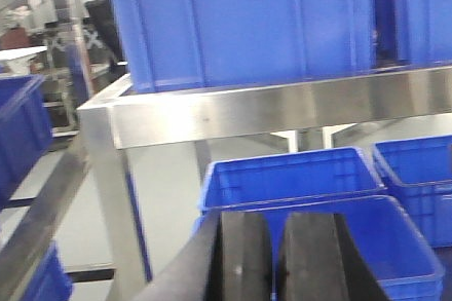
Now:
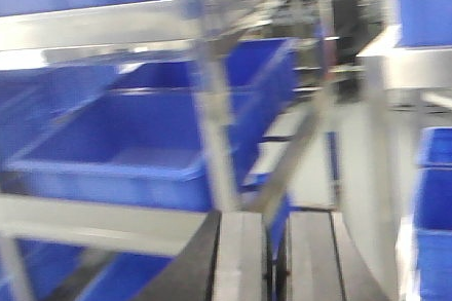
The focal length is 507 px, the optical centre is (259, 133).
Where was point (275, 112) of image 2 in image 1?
[26, 168]
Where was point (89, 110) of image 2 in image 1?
out of view
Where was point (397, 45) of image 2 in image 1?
[126, 92]
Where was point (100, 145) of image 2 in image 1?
out of view
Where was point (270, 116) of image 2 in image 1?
[13, 177]
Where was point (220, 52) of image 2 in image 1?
out of view
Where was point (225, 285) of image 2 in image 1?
moved
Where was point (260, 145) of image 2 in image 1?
out of view
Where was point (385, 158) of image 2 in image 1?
[128, 236]
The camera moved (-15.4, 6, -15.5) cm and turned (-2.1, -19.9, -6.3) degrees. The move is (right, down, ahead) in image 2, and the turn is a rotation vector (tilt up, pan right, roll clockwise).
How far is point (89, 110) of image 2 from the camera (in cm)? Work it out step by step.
In image 1: out of view, so can't triangulate
Estimated depth: about 135.6 cm
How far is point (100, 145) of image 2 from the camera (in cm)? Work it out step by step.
In image 1: out of view, so can't triangulate
Estimated depth: about 137.9 cm
